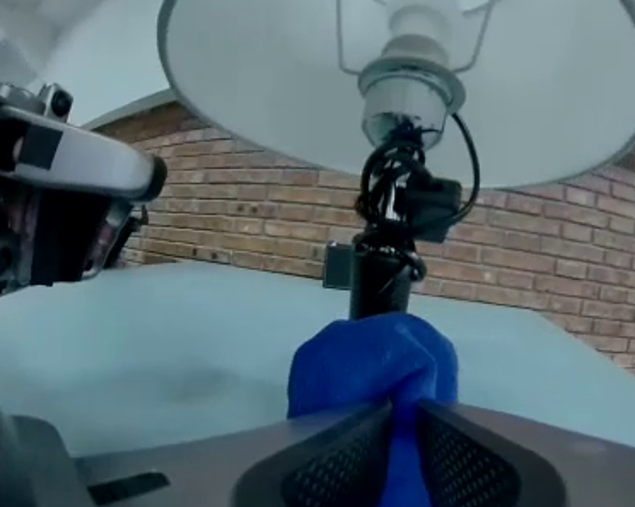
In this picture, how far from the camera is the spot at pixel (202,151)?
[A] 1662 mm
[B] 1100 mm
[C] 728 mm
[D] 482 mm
[B]
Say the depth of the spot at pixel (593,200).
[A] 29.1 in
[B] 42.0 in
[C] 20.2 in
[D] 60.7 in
[C]
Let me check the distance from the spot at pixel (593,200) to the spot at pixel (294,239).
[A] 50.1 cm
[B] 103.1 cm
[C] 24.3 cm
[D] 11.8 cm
[B]
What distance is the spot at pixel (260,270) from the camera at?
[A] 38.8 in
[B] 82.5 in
[A]
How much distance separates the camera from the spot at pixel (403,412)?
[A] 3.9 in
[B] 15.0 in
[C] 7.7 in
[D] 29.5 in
[A]
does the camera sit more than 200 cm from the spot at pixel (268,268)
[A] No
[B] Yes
[A]
